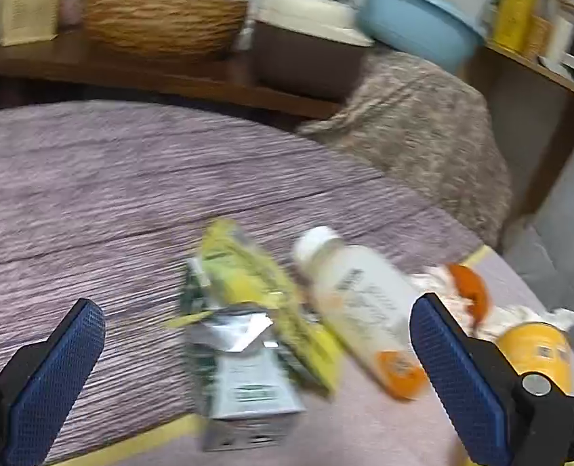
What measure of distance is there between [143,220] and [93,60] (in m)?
0.549

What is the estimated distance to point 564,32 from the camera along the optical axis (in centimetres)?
85.1

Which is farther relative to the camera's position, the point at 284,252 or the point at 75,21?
the point at 75,21

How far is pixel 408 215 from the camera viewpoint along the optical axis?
481 millimetres

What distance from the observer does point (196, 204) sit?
0.390 meters

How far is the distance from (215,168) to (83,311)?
371mm

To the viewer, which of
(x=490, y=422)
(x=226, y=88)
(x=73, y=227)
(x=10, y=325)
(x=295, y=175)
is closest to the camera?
(x=490, y=422)

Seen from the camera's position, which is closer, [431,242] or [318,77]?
[431,242]

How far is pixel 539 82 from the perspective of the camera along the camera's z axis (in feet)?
3.444

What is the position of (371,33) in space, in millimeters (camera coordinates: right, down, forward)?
(208, -468, 894)

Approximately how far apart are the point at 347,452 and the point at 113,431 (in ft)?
0.449

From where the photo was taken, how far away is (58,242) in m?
0.299

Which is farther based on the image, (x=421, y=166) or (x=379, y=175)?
(x=421, y=166)

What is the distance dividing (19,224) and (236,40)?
2.318 ft

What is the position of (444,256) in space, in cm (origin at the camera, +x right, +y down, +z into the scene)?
(17.0, 2.8, 42.9)

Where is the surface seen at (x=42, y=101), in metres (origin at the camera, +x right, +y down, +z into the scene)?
(-0.518, -0.268, 0.738)

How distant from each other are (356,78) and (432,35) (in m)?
0.226

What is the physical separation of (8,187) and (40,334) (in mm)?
180

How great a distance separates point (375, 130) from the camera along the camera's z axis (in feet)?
2.706

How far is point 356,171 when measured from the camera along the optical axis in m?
0.540

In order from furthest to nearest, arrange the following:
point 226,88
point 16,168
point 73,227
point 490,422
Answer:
point 226,88
point 16,168
point 73,227
point 490,422

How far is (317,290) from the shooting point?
284 mm

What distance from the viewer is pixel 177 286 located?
0.303 m
